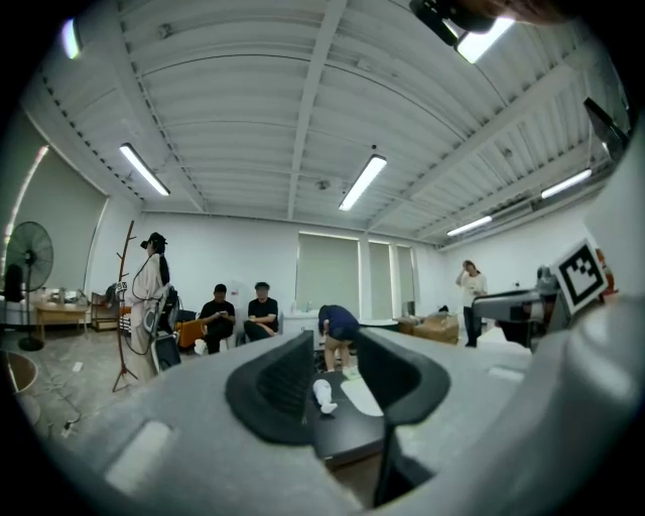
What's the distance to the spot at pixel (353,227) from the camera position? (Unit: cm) 349 centimeters.
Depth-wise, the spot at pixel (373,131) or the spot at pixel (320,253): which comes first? The spot at pixel (373,131), it seems.
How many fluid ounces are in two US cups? There are 16 US fluid ounces in two US cups.
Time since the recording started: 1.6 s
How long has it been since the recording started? 1.6 seconds
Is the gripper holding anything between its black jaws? No, the black jaws are open and nothing is held between them.
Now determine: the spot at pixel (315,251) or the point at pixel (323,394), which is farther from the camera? That's the spot at pixel (315,251).
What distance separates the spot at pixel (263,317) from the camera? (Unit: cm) Looks like 202 centimeters.
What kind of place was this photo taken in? It is a large indoor room with white walls and a white ribbed ceiling.
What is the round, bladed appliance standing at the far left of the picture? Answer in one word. Fan
